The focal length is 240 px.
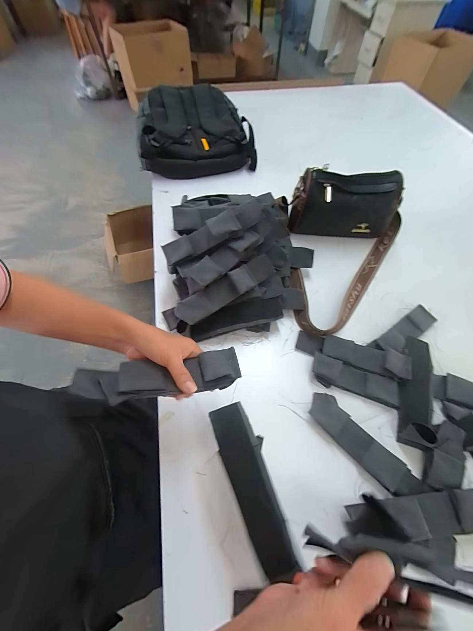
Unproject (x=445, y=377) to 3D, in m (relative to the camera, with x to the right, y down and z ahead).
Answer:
(0.386, 0.115, 0.452)

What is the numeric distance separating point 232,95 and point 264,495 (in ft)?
5.01

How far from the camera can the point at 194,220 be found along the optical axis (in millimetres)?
468

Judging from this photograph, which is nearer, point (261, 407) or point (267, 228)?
point (261, 407)

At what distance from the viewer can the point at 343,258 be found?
616 millimetres

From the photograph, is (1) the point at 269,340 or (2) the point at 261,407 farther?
(1) the point at 269,340

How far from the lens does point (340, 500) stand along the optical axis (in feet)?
1.14

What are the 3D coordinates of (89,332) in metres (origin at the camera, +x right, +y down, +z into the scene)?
(-0.186, 0.022, 0.310)

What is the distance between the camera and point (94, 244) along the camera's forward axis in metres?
1.85

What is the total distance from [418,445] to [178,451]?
0.39 m

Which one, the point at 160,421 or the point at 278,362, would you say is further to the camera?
the point at 278,362

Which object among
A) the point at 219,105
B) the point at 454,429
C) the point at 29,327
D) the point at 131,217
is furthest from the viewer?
the point at 131,217

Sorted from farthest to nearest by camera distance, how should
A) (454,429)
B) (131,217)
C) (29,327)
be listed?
(131,217) → (454,429) → (29,327)

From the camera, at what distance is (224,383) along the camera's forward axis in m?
0.31

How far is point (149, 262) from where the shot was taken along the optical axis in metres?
1.41

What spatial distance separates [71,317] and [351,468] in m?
0.44

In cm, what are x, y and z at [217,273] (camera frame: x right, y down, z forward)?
(-3.3, -7.3, 42.5)

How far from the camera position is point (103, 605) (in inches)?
12.99

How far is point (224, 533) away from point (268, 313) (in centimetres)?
34.2

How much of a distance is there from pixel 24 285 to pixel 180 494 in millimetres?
355

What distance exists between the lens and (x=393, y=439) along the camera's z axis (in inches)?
15.89

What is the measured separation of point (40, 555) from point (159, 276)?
0.47 meters

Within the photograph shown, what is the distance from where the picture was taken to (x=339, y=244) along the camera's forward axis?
64.2 cm
